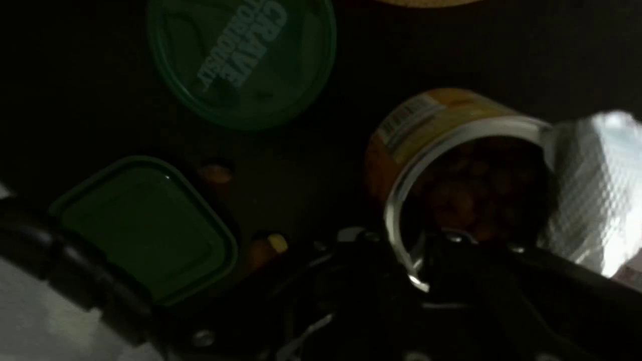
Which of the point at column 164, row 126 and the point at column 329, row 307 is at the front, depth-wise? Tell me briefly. The point at column 329, row 307, by the look of it.
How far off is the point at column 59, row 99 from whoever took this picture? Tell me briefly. Estimated at 18.7 cm.
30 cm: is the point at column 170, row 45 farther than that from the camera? No
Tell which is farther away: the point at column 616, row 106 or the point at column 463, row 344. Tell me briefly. The more distant is the point at column 616, row 106.
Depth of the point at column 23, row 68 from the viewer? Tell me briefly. Looks like 18.0 cm.
